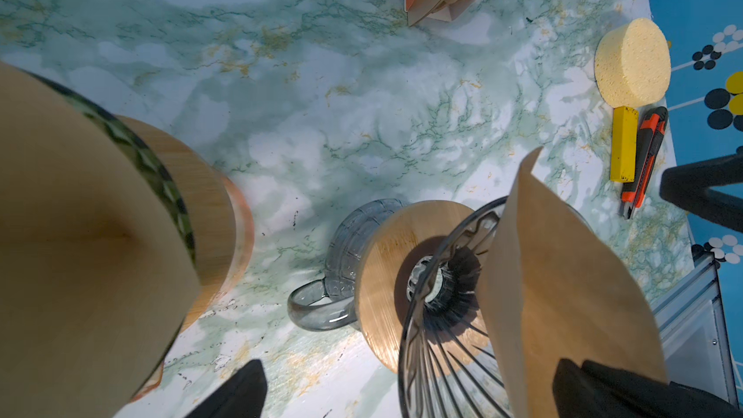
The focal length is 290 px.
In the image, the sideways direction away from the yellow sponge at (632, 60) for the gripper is left.
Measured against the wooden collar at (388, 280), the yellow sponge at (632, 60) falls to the right in the image.
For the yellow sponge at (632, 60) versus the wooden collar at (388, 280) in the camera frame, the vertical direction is up.
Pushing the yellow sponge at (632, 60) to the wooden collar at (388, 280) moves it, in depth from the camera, closer
